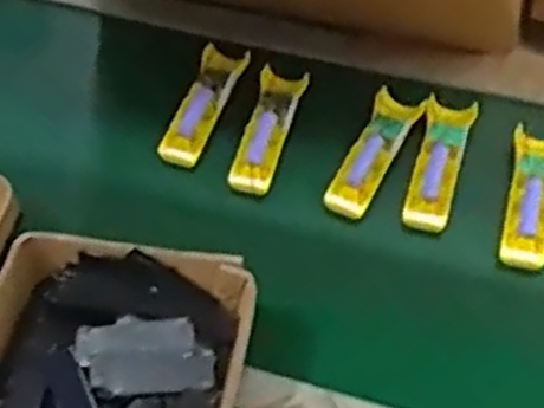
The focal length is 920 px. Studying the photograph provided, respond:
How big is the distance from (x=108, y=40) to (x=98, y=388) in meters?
0.483

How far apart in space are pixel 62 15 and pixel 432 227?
21.68 inches

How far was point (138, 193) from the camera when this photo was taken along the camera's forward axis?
971mm

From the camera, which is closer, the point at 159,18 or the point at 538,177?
the point at 538,177

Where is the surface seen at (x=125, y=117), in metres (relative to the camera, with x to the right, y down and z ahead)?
(-0.163, -0.096, 1.018)

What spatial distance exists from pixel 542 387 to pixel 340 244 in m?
0.234

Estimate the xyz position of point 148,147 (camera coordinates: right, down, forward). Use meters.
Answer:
(-0.135, -0.062, 0.996)

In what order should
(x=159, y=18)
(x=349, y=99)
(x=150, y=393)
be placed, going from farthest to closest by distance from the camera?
(x=159, y=18), (x=349, y=99), (x=150, y=393)

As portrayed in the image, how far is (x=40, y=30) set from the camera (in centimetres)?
114.4

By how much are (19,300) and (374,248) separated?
1.146 ft

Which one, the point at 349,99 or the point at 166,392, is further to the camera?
the point at 349,99

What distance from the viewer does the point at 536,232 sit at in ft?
2.953

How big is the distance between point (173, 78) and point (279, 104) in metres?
0.125

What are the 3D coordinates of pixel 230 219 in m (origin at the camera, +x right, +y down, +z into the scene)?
(-0.043, 0.016, 0.946)

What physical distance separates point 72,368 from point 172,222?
21.7 cm

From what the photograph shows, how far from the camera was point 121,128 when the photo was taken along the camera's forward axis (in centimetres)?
101.0

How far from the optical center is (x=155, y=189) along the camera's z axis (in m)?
0.973

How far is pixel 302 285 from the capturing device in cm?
90.9

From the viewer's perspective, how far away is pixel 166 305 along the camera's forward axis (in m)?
0.829

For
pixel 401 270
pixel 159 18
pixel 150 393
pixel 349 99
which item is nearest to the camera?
pixel 150 393

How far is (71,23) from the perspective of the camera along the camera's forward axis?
113.7cm

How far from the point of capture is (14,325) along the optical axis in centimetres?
82.3

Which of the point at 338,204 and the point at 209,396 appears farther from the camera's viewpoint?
the point at 338,204
